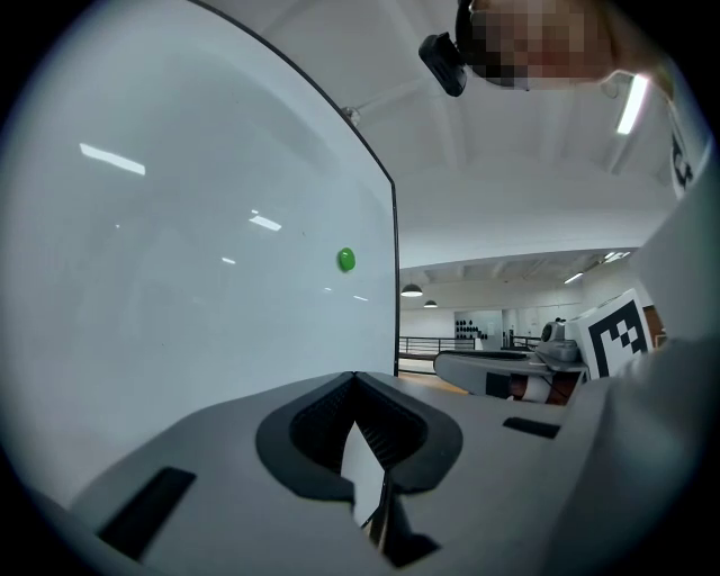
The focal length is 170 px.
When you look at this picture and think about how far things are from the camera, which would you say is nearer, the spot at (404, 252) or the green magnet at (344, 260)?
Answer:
The green magnet at (344, 260).
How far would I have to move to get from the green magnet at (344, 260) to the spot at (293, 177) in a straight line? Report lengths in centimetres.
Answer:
~11.6 cm.
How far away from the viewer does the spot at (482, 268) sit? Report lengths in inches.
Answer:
~187.2 in.
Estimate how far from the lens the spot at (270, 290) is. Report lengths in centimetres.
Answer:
~13.5 cm.
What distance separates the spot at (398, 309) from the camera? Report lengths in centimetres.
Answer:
~36.3 cm.
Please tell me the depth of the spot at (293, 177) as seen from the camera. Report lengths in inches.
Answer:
~6.3 in.
